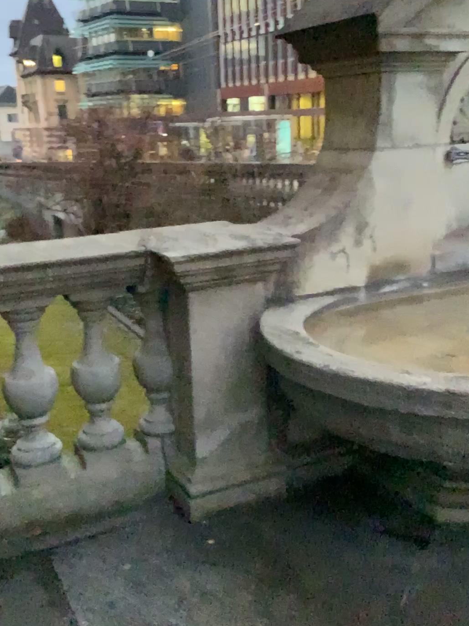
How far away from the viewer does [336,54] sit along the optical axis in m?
2.93

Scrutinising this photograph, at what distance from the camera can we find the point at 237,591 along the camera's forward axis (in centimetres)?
241

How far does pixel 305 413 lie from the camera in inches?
94.9

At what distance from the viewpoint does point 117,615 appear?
231 cm

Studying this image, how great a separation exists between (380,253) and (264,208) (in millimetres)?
519

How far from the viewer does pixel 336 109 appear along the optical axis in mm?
3001

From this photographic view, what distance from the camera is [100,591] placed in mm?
2430

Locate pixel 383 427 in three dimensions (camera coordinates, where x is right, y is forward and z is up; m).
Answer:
(0.43, 2.13, -0.33)

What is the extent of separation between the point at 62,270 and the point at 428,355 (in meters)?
1.57

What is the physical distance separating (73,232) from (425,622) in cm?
184

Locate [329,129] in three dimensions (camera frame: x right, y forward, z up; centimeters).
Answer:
(40, 303, 77)

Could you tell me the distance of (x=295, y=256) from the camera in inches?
110

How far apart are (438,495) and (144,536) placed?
43.9 inches

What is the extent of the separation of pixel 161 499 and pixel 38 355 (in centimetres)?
77

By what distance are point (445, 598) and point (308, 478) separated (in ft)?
2.55

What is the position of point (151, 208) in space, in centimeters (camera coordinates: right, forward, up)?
(-34, 297, 43)

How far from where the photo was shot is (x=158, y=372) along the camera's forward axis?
2.91 m

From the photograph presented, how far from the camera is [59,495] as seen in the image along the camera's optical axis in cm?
279
